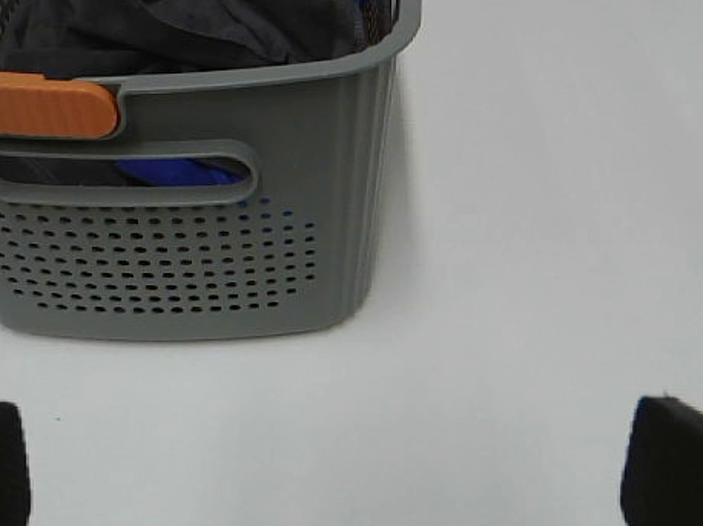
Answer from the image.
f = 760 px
- Point to the basket, then give the depth in mm. It may not be in the frame, in which case answer 'none'.
- 178,249, 364 millimeters
